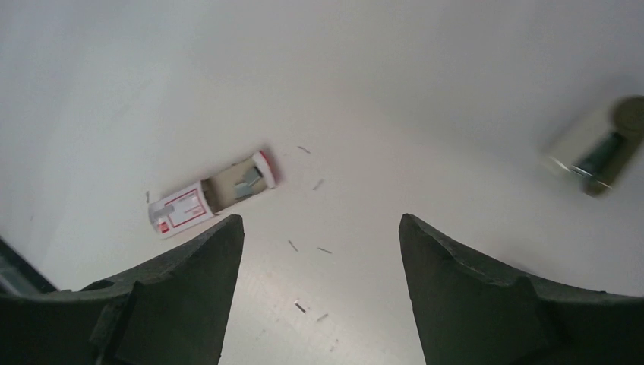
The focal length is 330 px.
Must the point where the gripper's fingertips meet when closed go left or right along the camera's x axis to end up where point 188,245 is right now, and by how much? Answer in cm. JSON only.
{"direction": "left", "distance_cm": 4.1}

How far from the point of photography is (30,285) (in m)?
0.400

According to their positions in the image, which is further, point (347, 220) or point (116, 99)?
point (116, 99)

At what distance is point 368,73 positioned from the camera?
0.283 meters

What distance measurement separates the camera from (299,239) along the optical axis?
29.5cm

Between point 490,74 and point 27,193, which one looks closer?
point 490,74

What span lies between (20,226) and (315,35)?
0.437 metres

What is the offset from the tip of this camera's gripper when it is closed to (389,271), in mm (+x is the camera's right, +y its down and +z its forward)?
(56, 56, 120)

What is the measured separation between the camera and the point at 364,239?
277 millimetres

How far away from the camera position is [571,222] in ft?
0.761

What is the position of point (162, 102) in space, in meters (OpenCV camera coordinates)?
(-0.176, -0.087, 0.350)

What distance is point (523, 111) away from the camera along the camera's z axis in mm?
245

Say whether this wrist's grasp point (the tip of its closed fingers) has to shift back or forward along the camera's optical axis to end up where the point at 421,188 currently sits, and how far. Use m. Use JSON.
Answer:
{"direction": "forward", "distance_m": 0.116}

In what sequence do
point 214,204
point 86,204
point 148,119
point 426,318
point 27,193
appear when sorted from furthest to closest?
point 27,193 → point 86,204 → point 148,119 → point 214,204 → point 426,318

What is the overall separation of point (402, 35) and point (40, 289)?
0.499 metres

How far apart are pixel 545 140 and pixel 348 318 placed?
20.9 centimetres

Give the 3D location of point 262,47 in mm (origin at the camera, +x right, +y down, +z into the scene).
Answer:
(-61, -131, 316)

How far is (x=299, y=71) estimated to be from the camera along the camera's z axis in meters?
0.303

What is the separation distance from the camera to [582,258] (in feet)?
0.750

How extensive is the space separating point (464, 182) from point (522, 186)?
0.133 ft

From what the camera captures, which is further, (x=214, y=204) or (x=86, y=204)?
(x=86, y=204)

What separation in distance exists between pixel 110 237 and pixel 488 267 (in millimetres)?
399

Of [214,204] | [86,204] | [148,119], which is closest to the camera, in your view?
[214,204]

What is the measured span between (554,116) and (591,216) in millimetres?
75

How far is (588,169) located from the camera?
21.0 centimetres

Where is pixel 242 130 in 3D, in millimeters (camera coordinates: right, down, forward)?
(-80, -51, 318)

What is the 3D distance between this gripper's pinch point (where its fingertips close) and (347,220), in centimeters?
13.6
